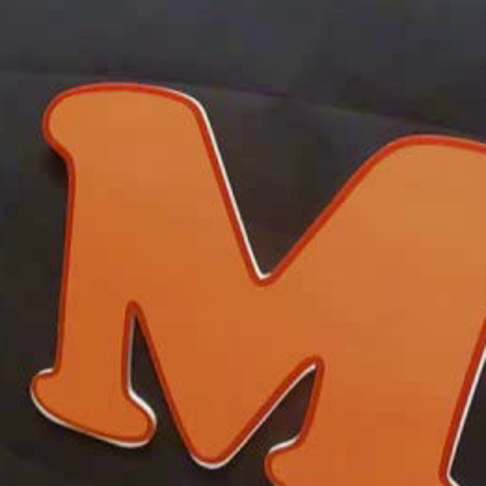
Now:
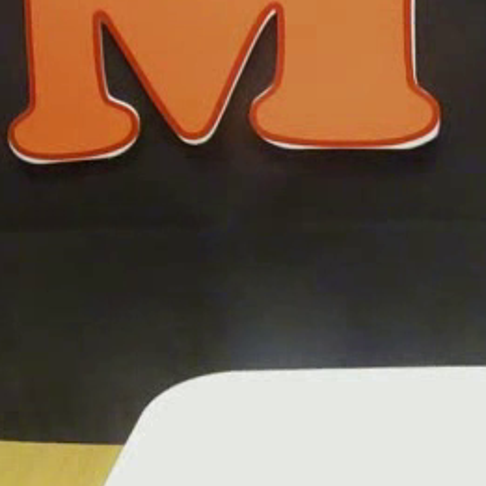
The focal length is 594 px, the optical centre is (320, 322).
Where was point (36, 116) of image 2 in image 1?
[58, 378]
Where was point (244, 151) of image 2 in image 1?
out of view
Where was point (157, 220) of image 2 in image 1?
out of view
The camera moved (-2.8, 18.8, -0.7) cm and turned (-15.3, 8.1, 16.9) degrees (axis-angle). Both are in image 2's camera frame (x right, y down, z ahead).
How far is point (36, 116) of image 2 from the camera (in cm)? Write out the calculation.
In image 1: (58, 378)
Lens distortion: too large to triangulate
Depth ~ 40.9 cm
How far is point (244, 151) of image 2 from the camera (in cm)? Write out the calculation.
In image 1: out of view, so can't triangulate
Depth ~ 44.2 cm
